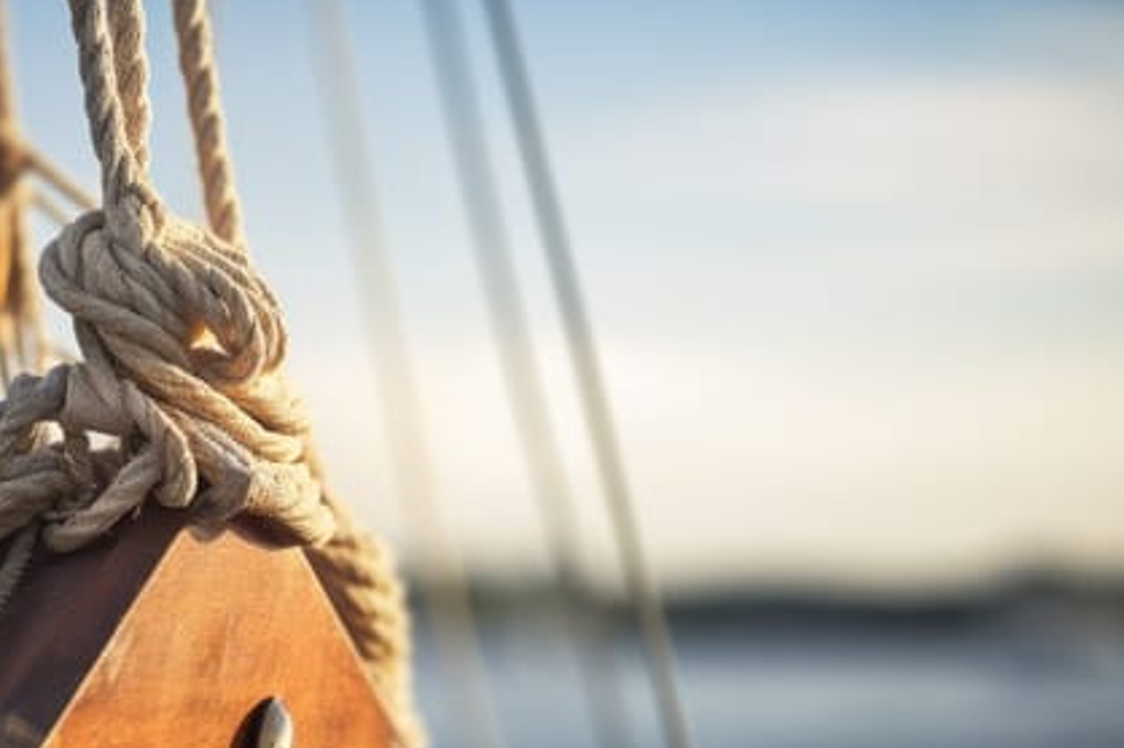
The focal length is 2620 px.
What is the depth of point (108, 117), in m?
0.956
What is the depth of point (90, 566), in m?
0.925
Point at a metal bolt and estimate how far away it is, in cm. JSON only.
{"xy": [270, 746], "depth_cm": 94.7}
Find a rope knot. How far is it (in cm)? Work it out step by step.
Pixel: (178, 372)
Endpoints: (98, 211), (302, 542)
Size in the image = √((302 − 98)² + (542 − 211)²) = 389 px
Actual size ≈ 13.9 cm
Distance from the camera = focal length × actual size ÷ size in the image = 2620 × 13.9 ÷ 389 = 93.6 cm
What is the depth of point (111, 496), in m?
0.925
